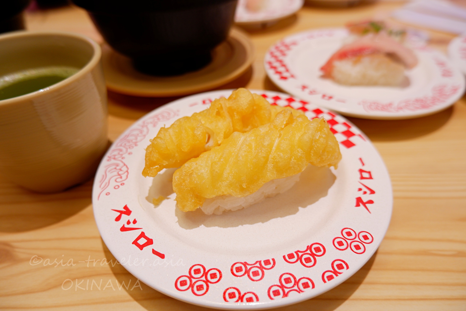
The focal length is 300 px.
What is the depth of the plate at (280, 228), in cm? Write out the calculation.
Edges: (92, 199), (392, 199)
Physical size ≈ 16.7 cm
Apparent size = 392 − 92 = 300 px
Distance from the camera = focal length × physical size ÷ apparent size = 300 × 16.7 ÷ 300 = 16.7 cm
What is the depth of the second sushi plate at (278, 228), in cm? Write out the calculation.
Edges: (91, 198), (392, 198)
Physical size ≈ 16.7 cm
Apparent size = 392 − 91 = 301 px
Distance from the camera = focal length × physical size ÷ apparent size = 300 × 16.7 ÷ 301 = 16.6 cm
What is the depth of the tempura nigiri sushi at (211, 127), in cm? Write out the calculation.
Edges: (143, 175), (281, 109)
Physical size ≈ 8.3 cm
Apparent size = √((281 − 143)² + (175 − 109)²) = 153 px
Distance from the camera = focal length × physical size ÷ apparent size = 300 × 8.3 ÷ 153 = 16.3 cm
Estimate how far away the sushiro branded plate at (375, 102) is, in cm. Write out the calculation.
Edges: (264, 66), (465, 82)
Physical size ≈ 16.9 cm
Apparent size = √((465 − 264)² + (82 − 66)²) = 202 px
Distance from the camera = focal length × physical size ÷ apparent size = 300 × 16.9 ÷ 202 = 25.1 cm
